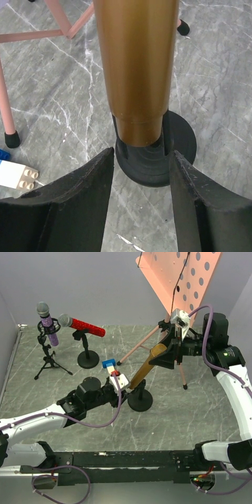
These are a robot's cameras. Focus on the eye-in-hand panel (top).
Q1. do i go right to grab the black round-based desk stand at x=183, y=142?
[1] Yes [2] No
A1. 1

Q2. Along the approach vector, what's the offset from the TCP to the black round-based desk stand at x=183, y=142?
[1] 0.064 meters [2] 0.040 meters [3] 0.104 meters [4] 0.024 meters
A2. 3

